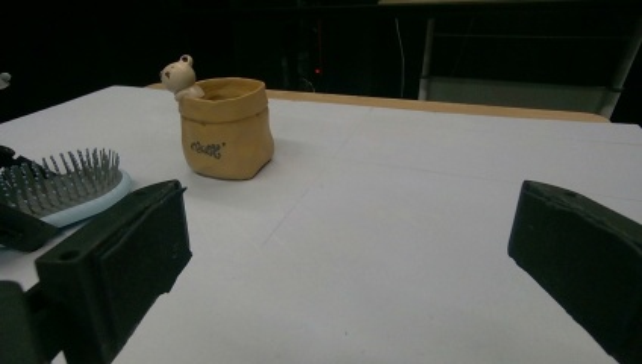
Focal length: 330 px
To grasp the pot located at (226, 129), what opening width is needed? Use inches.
About 3.0in
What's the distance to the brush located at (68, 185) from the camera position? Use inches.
About 10.3in
